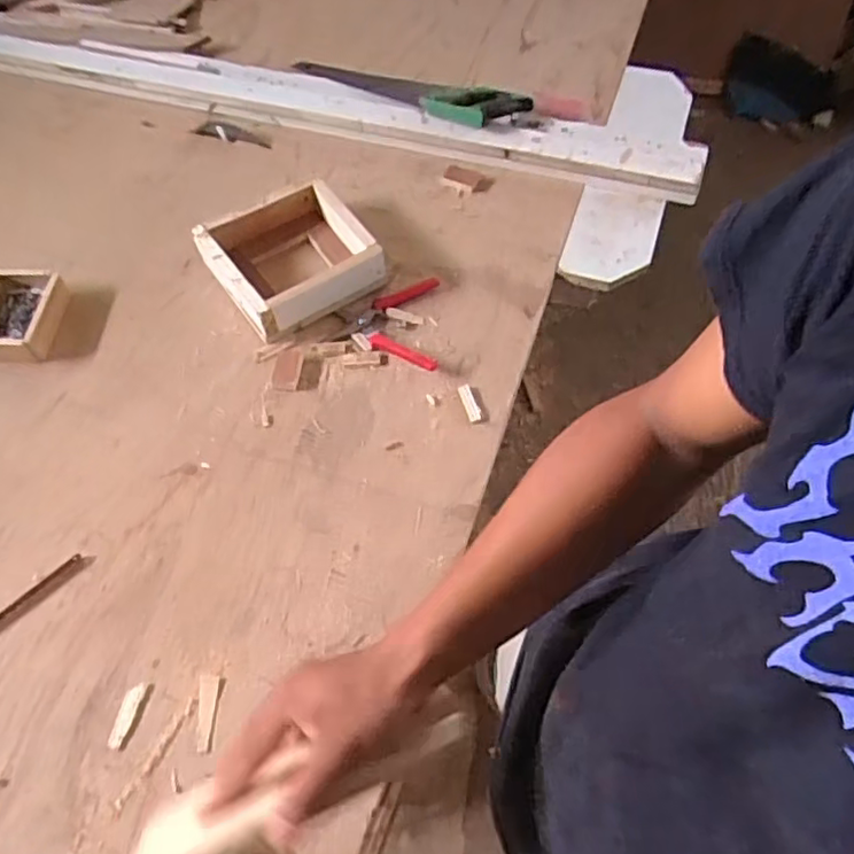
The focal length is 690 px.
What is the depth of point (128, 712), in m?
0.684
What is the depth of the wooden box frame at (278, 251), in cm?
94.7
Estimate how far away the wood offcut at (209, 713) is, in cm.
68.9
